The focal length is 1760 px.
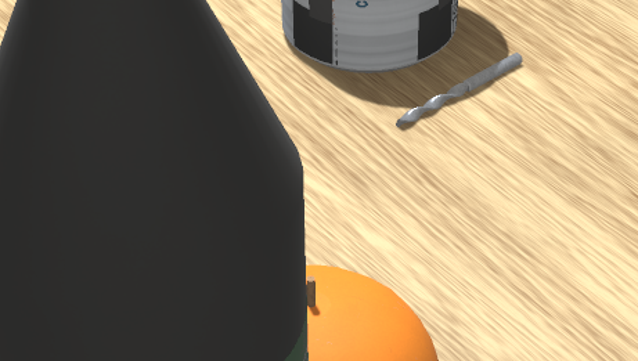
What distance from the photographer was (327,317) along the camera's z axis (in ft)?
1.667

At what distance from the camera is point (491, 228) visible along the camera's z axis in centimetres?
64.9

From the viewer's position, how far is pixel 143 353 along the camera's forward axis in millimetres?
356

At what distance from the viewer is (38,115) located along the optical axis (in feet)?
1.116

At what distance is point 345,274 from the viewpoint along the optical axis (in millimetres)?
529

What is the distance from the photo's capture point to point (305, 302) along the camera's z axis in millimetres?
392

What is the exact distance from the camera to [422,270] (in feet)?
2.072
